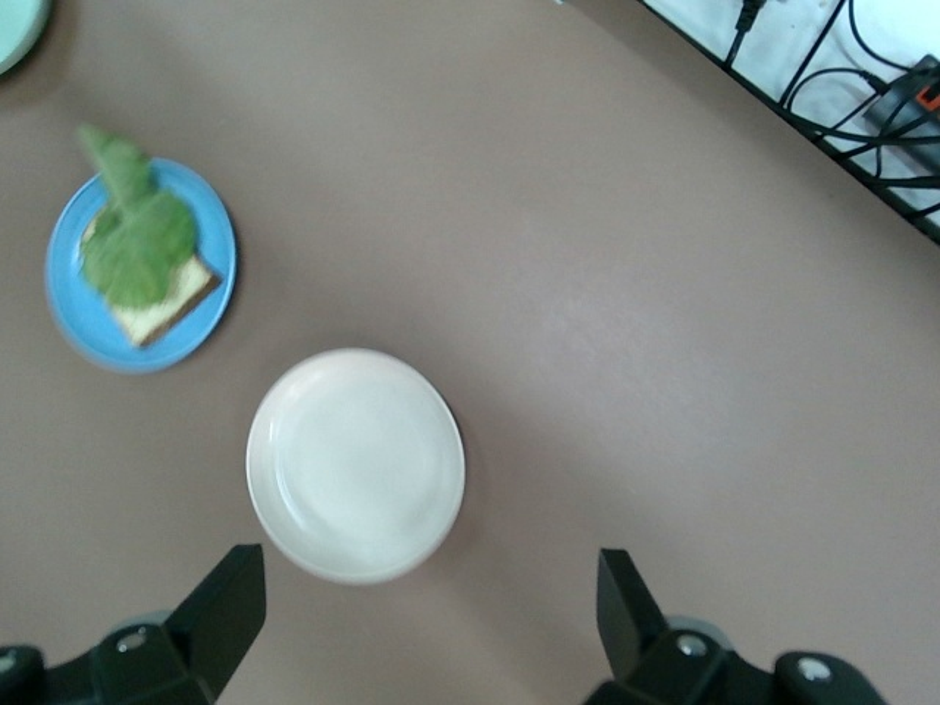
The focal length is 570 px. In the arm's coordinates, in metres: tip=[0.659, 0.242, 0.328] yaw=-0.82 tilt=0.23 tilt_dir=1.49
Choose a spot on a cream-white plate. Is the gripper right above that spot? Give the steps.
Cream-white plate: pixel (354, 461)
Going straight down, the gripper lands at: (518, 443)
Gap right in the picture ≈ -0.145 m
Gap up in the picture ≈ -0.016 m
Picture right, in the arm's axes = (cos(yaw), sin(yaw)) = (cos(-0.82), sin(-0.82)) = (0.682, -0.731)
Picture up, in the arm's axes = (-sin(yaw), cos(yaw)) = (0.731, 0.682)
Move = gap right × picture right + gap up × picture up = -0.145 × (0.682, -0.731) + (-0.016) × (0.731, 0.682) = (-0.111, 0.095) m
Goal = tip + move = (0.659, 0.242) + (-0.111, 0.095) = (0.548, 0.337) m
Distance to move = √((-0.111)² + 0.095²) = 0.146 m
Lined up (within 0.02 m)? 0.146 ≥ 0.02, so no
